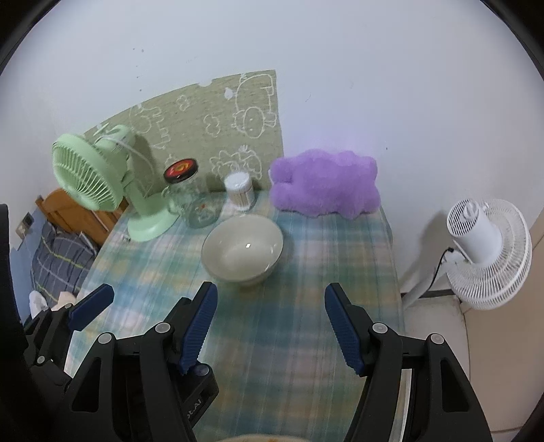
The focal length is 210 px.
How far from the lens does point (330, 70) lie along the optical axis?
27.7cm

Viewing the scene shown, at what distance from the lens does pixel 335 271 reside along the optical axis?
33.5cm

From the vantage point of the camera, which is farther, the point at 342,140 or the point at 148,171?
the point at 148,171

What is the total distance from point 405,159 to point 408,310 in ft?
2.914

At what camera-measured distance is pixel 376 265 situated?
32.9 cm

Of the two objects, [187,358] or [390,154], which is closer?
[187,358]

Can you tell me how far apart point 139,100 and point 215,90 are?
0.196m

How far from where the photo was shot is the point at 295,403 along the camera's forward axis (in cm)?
20.9

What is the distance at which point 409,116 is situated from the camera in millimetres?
304

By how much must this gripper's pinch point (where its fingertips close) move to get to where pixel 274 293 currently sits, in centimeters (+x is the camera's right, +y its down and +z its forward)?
(0.6, 6.0, 19.7)

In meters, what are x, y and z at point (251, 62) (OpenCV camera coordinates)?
(-0.033, -0.307, 0.283)

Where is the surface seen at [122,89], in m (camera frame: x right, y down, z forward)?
(-0.348, -0.338, 0.313)

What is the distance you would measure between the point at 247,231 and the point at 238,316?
141mm

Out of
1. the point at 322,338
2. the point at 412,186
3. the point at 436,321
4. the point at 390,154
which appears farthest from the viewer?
the point at 436,321

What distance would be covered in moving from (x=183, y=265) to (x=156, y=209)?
0.648ft

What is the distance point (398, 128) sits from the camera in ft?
1.086

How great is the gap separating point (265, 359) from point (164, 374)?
248 millimetres

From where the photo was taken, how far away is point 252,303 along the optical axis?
0.319 metres

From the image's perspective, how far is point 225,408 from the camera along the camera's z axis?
21.1 cm

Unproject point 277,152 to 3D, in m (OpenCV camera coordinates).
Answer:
(0.015, -0.174, 0.430)

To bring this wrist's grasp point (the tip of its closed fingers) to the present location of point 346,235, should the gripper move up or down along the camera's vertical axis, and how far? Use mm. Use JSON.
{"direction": "up", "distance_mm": 31}

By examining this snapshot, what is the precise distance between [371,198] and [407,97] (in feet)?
0.745

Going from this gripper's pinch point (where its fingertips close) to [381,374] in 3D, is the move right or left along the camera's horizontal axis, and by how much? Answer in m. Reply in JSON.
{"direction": "right", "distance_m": 0.035}

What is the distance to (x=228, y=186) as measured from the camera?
1.369ft

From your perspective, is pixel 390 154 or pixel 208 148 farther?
pixel 208 148

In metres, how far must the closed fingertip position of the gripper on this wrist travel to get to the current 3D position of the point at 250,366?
0.198

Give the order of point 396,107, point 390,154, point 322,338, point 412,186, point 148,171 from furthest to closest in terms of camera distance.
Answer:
1. point 148,171
2. point 412,186
3. point 390,154
4. point 396,107
5. point 322,338
